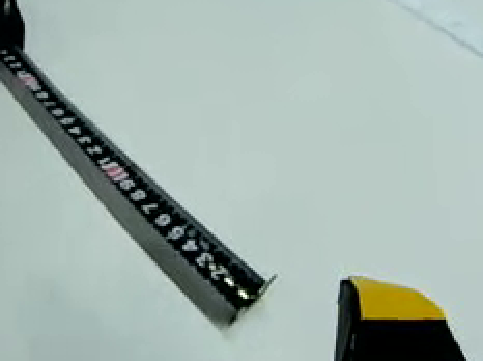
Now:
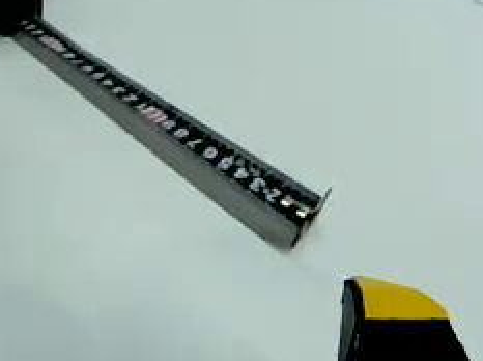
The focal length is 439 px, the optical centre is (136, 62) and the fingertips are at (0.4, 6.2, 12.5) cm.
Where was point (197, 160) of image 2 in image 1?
[149, 227]
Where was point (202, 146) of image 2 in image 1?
[156, 211]
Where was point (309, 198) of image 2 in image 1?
[254, 280]
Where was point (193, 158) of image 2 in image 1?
[146, 224]
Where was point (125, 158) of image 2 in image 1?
[81, 213]
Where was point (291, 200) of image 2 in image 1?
[235, 280]
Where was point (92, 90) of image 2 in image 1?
[59, 136]
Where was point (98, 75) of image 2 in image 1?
[67, 121]
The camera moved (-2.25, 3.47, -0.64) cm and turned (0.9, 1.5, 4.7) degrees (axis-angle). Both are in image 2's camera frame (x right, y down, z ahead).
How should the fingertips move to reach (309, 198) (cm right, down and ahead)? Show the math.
In image 1: (254, 280)
Lens distortion: too large to triangulate
Depth ≈ 18.3 cm
Right of the camera ≈ 7.9 cm
Down from the camera ≈ 6.2 cm
Offset = (right, down, depth) - fingertips = (7.9, 6.2, 18.3) - (0.4, 6.2, 12.5) = (7.5, 0.0, 5.8) cm
Would the fingertips close on that exact spot? no
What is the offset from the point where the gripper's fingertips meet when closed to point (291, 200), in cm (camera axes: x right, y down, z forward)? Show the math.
In image 1: (235, 280)
Lens distortion: too large to triangulate
Depth ≈ 18.4 cm
Right of the camera ≈ 7.1 cm
Down from the camera ≈ 6.3 cm
Offset = (right, down, depth) - fingertips = (7.1, 6.3, 18.4) - (0.4, 6.2, 12.5) = (6.7, 0.1, 5.9) cm
Would the fingertips close on that exact spot? no
